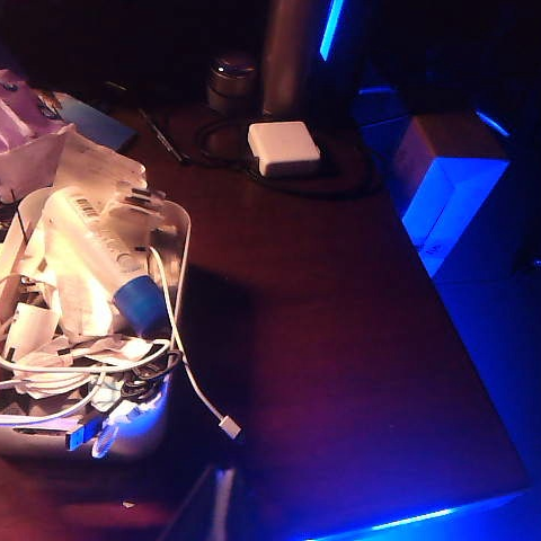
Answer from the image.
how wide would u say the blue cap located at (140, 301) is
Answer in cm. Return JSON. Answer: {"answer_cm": 4.7}
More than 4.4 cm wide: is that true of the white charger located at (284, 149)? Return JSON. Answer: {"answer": true}
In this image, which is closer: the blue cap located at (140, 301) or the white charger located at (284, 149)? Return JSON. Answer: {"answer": "blue cap"}
